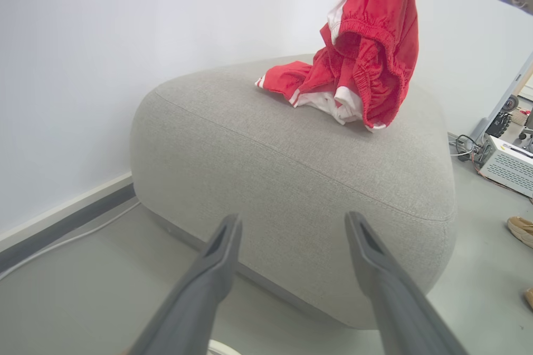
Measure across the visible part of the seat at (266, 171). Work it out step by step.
Physical size ~ 51.9 cm
Edges: (131, 132), (456, 227)
Apparent size = sqrt((456 - 131)**2 + (227 - 132)**2) = 339 px
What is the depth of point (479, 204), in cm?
107.3
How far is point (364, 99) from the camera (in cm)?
33.9
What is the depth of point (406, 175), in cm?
35.2
